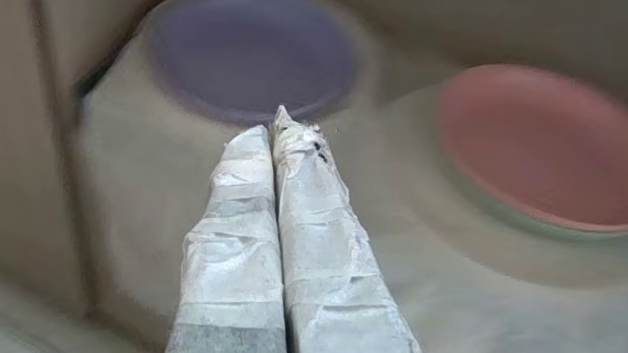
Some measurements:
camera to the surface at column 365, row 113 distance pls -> The camera is 52.5 cm from the surface at column 365, row 113.
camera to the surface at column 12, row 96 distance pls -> The camera is 49.9 cm from the surface at column 12, row 96.
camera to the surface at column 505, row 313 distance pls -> The camera is 43.4 cm from the surface at column 505, row 313.
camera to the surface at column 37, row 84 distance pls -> The camera is 47.1 cm from the surface at column 37, row 84.
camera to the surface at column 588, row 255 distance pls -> The camera is 44.9 cm from the surface at column 588, row 255.
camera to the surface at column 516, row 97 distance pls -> The camera is 56.4 cm from the surface at column 516, row 97.
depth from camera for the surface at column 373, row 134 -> Close to 50.7 cm.
